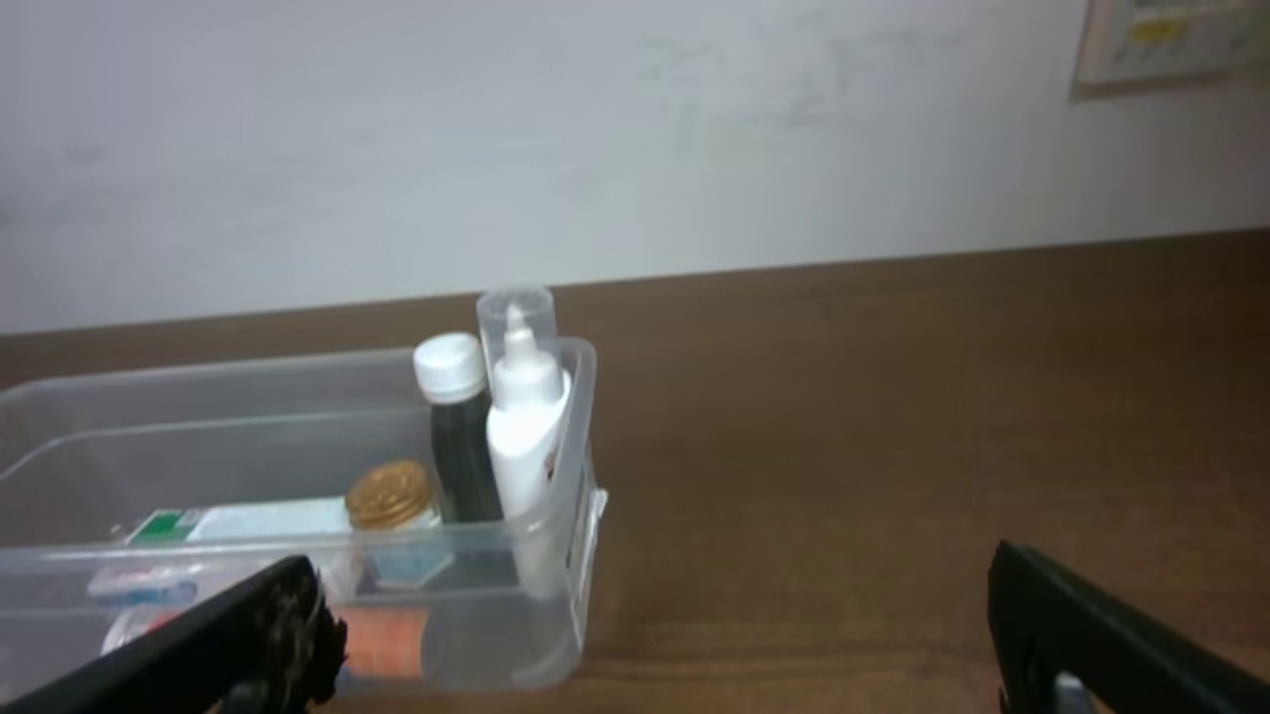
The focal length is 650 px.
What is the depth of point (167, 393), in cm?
33.9
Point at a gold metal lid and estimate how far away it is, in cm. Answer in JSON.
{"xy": [389, 494], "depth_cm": 30.1}
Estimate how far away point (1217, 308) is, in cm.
46.4
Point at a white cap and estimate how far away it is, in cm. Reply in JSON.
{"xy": [447, 356], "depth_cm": 28.2}
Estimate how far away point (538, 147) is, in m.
0.575
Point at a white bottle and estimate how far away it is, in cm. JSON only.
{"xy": [530, 379], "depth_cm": 26.1}
